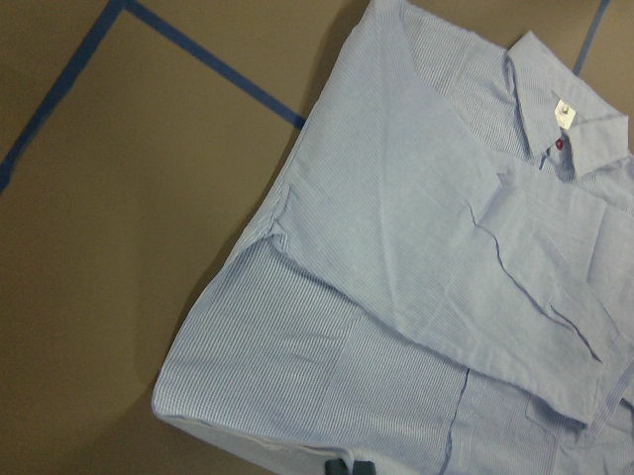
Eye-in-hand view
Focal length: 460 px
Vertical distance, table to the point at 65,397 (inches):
0.0
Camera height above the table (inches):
13.8
